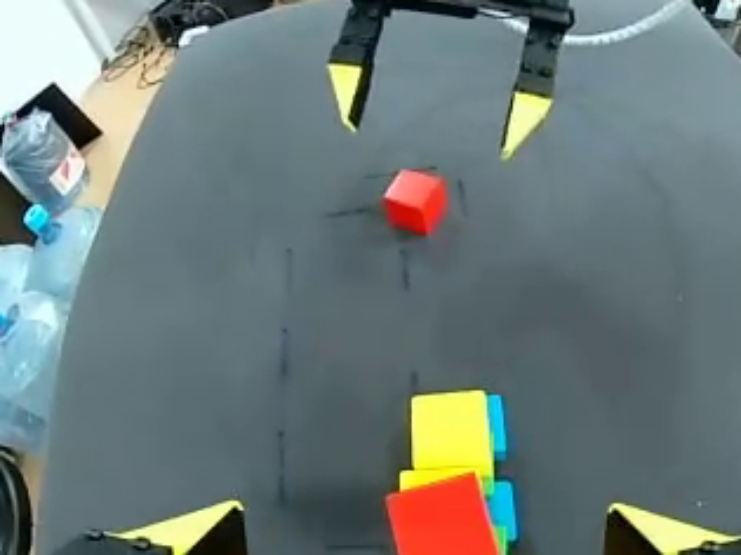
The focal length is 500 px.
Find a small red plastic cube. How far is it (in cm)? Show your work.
Position in the image: (417, 196)
Edge pixels: (408, 228), (422, 171)
Apparent size = √((422 − 408)² + (228 − 171)²) = 59 px
Physical size ≈ 4.1 cm
Depth = focal length × physical size ÷ apparent size = 500 × 4.1 ÷ 59 = 34.7 cm
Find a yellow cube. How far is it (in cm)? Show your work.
Position in the image: (450, 424)
Edge pixels: (412, 436), (490, 436)
Apparent size = 490 − 412 = 78 px
Physical size ≈ 3.0 cm
Depth = focal length × physical size ÷ apparent size = 500 × 3.0 ÷ 78 = 19.2 cm
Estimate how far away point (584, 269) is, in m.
0.318
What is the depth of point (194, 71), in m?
0.506
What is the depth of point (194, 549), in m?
0.080
